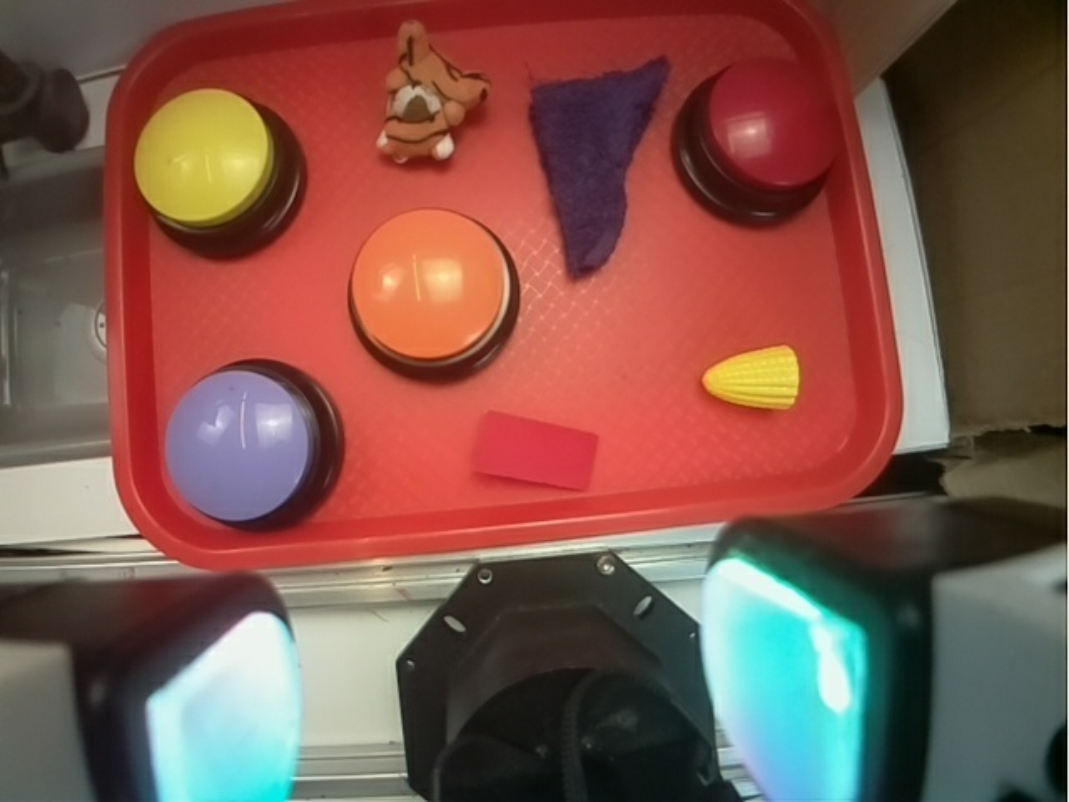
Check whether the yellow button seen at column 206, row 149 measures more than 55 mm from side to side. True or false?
true

